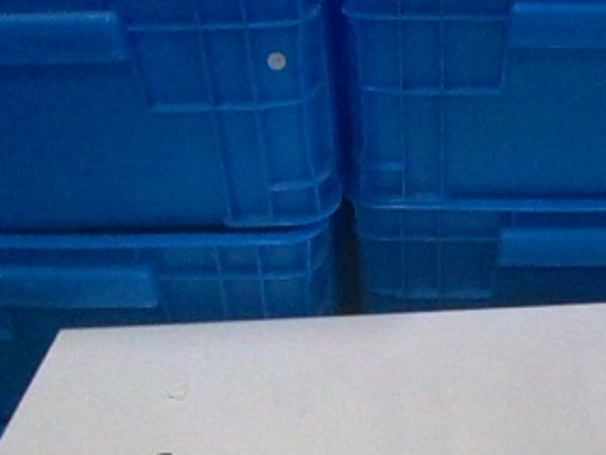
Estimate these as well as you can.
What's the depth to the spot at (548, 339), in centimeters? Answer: 53.3
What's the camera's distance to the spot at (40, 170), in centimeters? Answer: 57.4
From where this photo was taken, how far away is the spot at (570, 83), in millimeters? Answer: 545
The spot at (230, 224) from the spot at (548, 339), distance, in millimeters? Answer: 212
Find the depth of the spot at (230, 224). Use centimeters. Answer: 57.1
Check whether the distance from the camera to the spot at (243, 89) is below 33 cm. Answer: no
